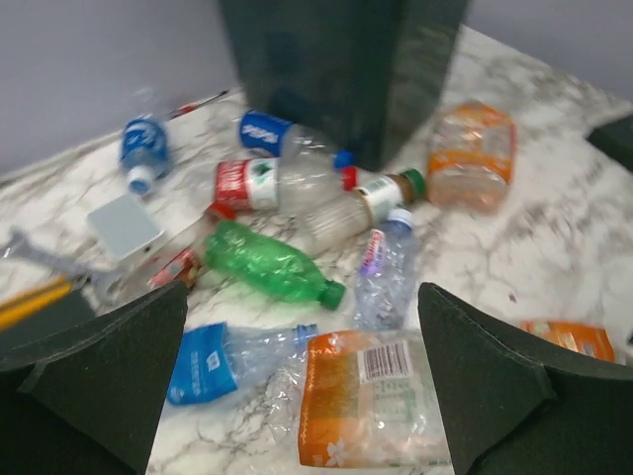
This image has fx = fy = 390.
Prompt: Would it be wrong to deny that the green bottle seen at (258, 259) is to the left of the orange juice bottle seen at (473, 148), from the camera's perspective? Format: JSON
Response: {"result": "yes"}

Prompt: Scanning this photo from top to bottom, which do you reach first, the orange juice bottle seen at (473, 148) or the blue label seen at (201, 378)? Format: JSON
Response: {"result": "the orange juice bottle"}

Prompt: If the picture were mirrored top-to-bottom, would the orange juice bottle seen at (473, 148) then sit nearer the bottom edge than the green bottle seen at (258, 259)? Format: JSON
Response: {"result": "yes"}

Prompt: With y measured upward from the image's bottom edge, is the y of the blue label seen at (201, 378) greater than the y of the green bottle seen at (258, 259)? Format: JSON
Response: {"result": "no"}

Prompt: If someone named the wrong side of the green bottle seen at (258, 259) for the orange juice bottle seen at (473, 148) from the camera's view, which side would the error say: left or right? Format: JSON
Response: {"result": "left"}

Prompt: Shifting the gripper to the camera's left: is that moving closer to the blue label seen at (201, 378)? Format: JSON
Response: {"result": "yes"}

